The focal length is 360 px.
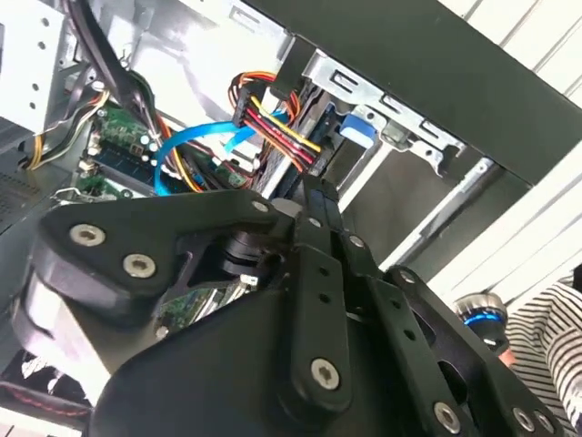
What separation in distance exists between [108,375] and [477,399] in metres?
0.082

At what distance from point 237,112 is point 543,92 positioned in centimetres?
13.6

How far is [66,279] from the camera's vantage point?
0.065 meters

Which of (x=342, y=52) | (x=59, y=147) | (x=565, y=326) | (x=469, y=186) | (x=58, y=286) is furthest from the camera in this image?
(x=565, y=326)

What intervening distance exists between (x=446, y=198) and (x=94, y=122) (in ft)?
0.984

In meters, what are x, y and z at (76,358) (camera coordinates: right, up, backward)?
(-0.039, -0.026, -0.066)

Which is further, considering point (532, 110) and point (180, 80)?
point (180, 80)

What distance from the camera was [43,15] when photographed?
0.486ft

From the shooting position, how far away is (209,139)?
0.280 meters

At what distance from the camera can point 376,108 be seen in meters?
0.158

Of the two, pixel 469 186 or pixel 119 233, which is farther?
pixel 469 186

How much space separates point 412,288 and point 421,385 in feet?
0.147

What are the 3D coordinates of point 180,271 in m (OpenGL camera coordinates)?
(-0.028, -0.014, -0.094)

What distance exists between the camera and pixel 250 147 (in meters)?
0.346

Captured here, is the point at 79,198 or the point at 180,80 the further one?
the point at 79,198

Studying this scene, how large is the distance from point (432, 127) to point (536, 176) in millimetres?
55

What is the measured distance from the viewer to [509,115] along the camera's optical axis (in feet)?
0.498

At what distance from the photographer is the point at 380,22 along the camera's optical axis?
5.30 inches

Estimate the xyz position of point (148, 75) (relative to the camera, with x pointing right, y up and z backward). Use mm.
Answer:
(-125, 126, -319)

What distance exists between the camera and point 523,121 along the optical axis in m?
0.153

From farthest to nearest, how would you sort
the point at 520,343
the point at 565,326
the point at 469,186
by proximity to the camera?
the point at 520,343 > the point at 565,326 > the point at 469,186

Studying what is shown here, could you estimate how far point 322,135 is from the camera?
0.184m

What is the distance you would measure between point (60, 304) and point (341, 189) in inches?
6.09
